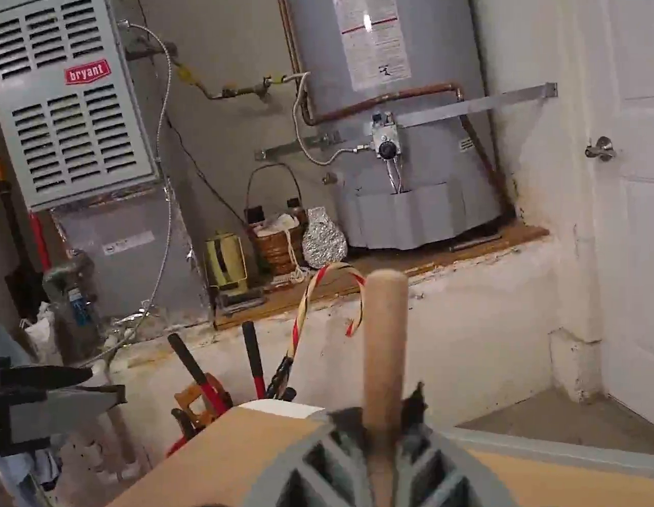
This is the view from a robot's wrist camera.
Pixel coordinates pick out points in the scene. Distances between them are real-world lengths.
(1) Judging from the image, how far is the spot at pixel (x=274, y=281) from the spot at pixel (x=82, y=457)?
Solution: 0.79 m
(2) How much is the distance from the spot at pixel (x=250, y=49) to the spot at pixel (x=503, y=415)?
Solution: 1.71 m
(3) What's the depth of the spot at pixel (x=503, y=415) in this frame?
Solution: 1.68 m
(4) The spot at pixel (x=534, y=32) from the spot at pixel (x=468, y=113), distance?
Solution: 0.32 m
